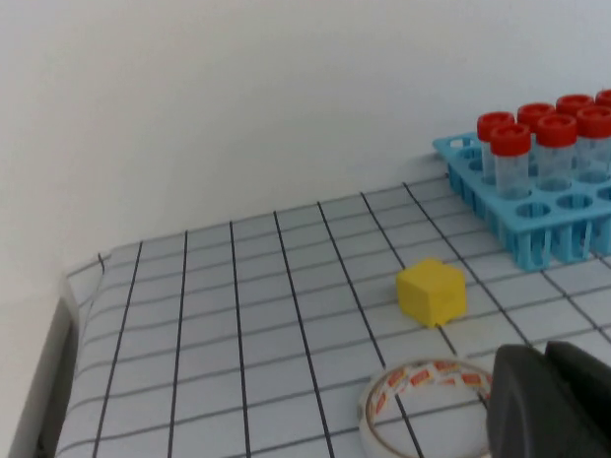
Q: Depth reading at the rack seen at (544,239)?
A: 49.1 centimeters
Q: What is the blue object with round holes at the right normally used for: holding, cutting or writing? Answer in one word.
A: Holding
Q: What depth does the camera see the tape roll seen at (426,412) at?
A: 38.9 centimeters
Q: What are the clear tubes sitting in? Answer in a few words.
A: A blue rack
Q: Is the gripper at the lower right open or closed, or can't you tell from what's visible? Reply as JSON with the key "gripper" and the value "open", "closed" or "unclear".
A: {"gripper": "unclear"}
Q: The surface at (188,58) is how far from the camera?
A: 58.4 centimeters
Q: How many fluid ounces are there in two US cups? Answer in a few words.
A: 16 fluid ounces
